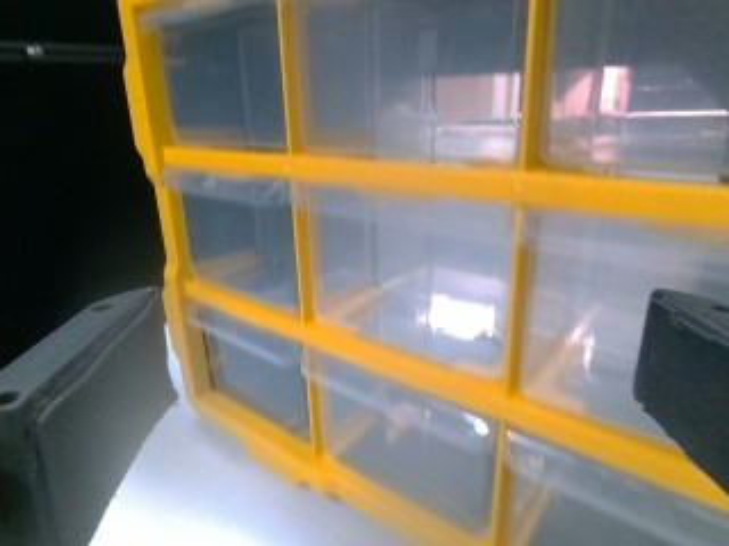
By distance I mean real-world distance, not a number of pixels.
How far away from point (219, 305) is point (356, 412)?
0.12 metres

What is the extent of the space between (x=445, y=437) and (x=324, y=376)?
0.257 feet

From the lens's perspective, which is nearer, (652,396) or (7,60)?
(652,396)

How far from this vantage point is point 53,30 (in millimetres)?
1102

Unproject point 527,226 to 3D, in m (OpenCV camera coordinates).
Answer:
(0.061, -0.018, 0.187)

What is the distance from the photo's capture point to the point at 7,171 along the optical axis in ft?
3.53

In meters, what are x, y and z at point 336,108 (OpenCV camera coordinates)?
(-0.014, -0.080, 0.239)

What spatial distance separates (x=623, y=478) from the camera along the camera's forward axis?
0.598ft

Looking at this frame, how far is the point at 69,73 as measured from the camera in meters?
1.15

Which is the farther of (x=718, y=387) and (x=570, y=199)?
(x=570, y=199)

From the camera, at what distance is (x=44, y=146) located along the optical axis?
112.7 cm

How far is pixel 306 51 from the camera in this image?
0.24 metres

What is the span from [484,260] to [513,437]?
76 millimetres

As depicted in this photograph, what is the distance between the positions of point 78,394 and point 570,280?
0.17m

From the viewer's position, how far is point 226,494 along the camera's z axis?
31.7cm

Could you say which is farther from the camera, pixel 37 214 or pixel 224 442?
pixel 37 214

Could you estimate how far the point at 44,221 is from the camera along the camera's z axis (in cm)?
115.1

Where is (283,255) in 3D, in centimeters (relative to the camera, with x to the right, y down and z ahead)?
(-4.6, -1.0, 28.4)

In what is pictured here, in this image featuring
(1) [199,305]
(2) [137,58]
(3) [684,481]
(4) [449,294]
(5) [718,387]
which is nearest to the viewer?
(5) [718,387]

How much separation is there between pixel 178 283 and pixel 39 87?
105.1cm

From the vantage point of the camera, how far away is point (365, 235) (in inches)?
9.58

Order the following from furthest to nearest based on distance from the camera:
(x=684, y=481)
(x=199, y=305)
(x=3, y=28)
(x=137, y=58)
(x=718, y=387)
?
(x=3, y=28) > (x=199, y=305) > (x=137, y=58) > (x=684, y=481) > (x=718, y=387)

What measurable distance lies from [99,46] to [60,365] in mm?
1393
